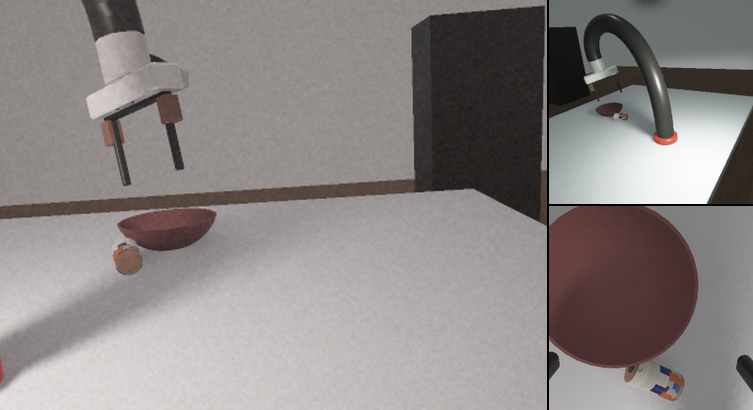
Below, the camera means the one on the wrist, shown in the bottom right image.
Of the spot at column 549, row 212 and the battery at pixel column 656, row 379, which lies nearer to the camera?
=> spot at column 549, row 212
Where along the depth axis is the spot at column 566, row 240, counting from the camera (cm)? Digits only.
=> 18
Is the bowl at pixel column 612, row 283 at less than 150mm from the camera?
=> no
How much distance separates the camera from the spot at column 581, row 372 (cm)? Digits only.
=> 23
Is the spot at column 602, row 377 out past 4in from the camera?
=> yes
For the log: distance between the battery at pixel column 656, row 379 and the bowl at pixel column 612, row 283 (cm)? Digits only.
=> 11
